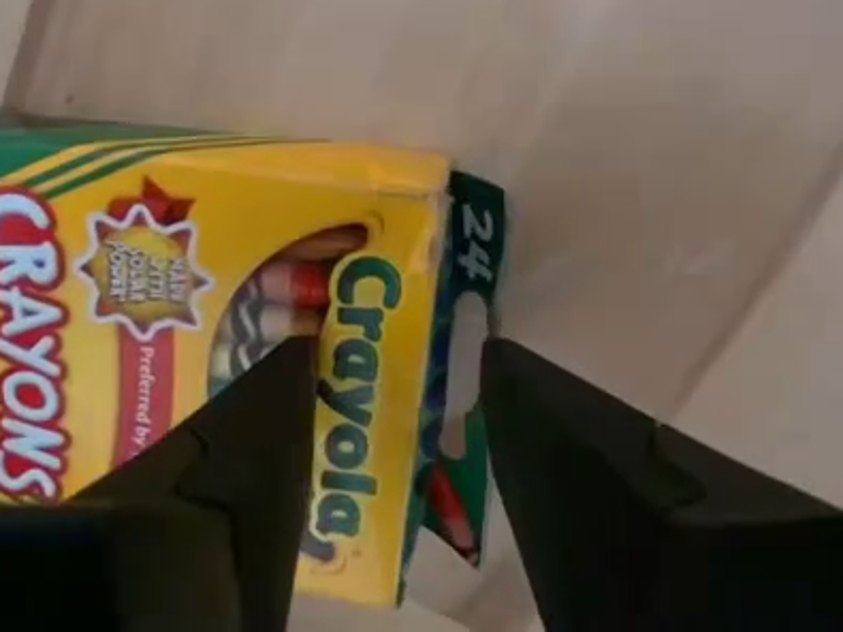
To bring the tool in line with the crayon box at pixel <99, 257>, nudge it left.
